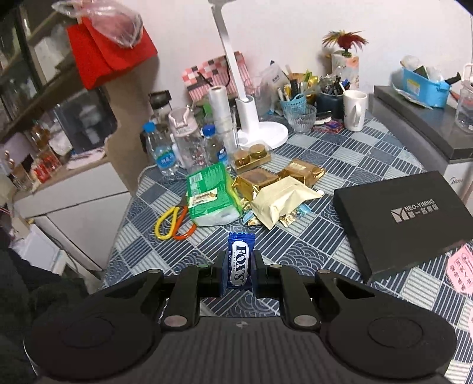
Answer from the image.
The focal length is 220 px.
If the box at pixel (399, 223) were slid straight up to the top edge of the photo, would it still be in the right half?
yes
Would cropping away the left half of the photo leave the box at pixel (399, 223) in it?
yes
